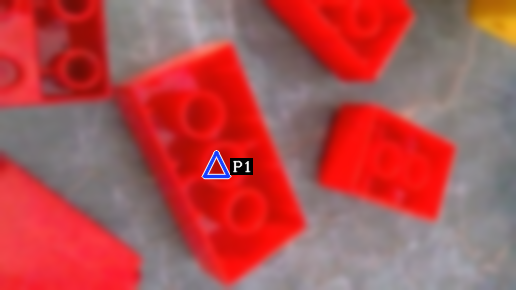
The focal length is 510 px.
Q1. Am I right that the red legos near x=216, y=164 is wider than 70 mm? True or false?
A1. false

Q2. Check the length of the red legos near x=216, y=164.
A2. ~64 mm

